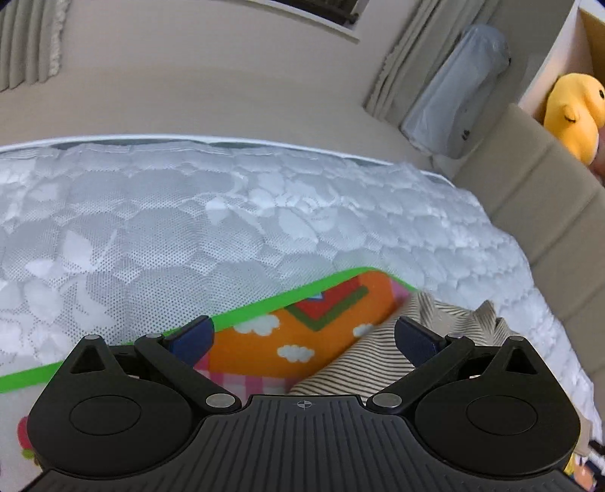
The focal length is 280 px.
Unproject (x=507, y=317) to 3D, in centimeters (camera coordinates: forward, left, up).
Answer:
(39.2, -35.6, -11.7)

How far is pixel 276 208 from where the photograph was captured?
0.338 meters

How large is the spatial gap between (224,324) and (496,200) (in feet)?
2.628

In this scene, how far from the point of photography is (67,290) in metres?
0.170

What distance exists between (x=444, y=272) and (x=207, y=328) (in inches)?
14.89

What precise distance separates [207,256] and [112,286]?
94 mm

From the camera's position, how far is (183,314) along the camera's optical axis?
8.02 inches

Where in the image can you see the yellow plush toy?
(575, 114)

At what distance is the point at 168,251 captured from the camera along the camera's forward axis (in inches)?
9.42

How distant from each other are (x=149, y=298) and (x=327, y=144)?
778 mm

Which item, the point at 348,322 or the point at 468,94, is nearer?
the point at 348,322

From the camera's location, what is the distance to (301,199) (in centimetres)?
36.9

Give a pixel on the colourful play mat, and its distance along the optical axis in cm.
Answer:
(329,322), 24.9 cm

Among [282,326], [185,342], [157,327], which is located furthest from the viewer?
[282,326]

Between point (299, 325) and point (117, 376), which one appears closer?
point (117, 376)

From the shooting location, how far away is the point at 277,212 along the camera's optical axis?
33.2cm

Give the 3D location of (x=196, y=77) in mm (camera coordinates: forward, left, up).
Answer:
(927, 430, 695)

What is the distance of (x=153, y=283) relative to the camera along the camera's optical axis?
0.694ft

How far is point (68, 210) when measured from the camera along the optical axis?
0.697 feet
